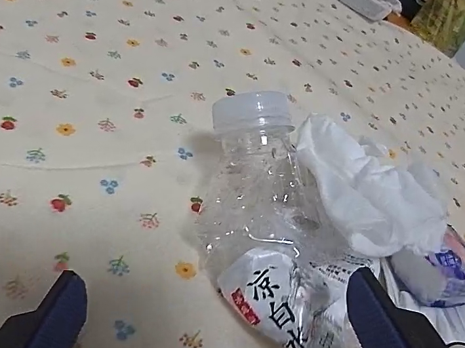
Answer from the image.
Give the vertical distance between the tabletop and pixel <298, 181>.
3.5 cm.
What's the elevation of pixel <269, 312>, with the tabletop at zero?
1.8 cm.
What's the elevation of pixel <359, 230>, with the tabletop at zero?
4.2 cm.
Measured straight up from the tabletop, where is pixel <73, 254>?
0.0 cm.
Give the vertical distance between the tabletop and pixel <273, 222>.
2.9 cm.
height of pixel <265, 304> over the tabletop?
1.8 cm.
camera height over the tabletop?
12.6 cm.
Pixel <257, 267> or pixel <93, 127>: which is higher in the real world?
Pixel <257, 267>.
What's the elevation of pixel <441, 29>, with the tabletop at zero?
3.1 cm.
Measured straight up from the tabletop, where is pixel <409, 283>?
2.4 cm.
